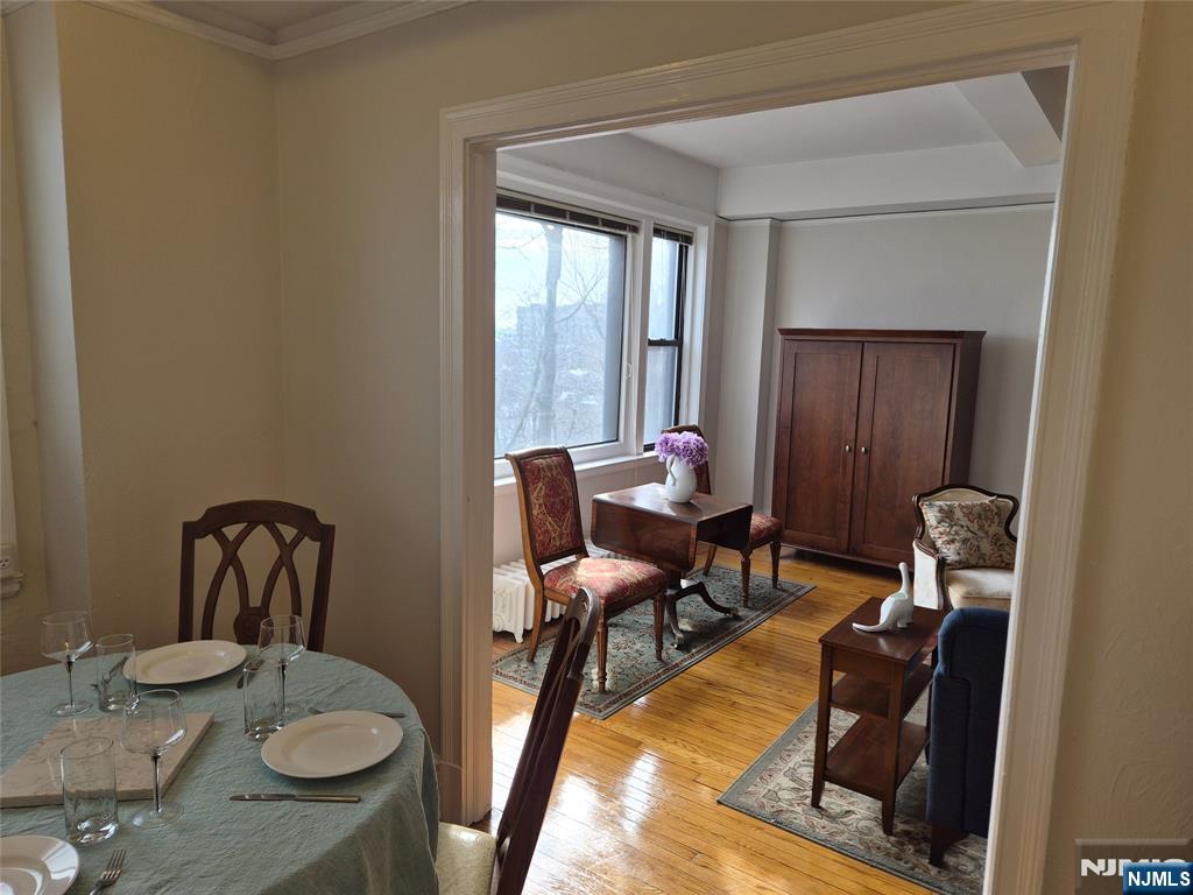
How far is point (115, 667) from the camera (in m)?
1.684
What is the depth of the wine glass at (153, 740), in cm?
137.8
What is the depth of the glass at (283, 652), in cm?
171.2
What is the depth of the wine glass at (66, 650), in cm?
169.2
